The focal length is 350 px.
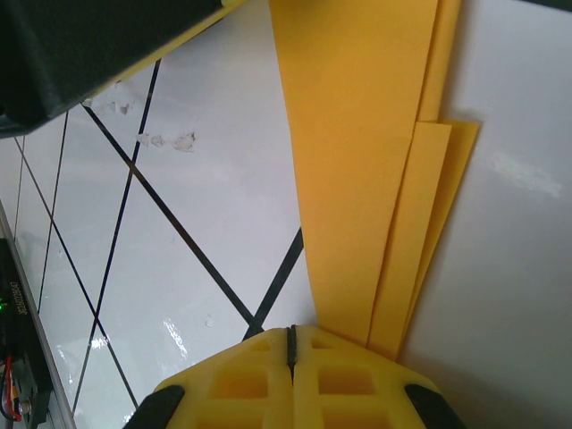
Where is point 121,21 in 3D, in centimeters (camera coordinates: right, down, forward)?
(-2.6, -3.1, 5.6)

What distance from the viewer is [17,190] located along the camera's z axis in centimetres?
33.5

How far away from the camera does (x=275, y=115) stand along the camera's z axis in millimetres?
100

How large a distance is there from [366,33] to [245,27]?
0.046 meters

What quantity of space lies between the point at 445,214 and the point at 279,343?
45mm

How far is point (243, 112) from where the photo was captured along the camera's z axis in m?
0.109

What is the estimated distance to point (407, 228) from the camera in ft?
0.242

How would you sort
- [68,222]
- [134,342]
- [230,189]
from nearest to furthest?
[230,189]
[134,342]
[68,222]

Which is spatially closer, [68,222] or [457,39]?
[457,39]

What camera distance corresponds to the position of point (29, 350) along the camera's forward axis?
0.971 ft

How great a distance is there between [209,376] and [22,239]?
1.158ft

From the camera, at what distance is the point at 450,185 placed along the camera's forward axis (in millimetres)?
68

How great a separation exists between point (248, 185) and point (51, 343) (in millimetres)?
267

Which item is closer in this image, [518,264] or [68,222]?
[518,264]

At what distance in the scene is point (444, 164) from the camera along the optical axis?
6.9 centimetres

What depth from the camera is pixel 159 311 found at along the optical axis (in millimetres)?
152

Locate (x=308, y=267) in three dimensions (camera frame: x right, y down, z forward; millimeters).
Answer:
(6, 13, 92)
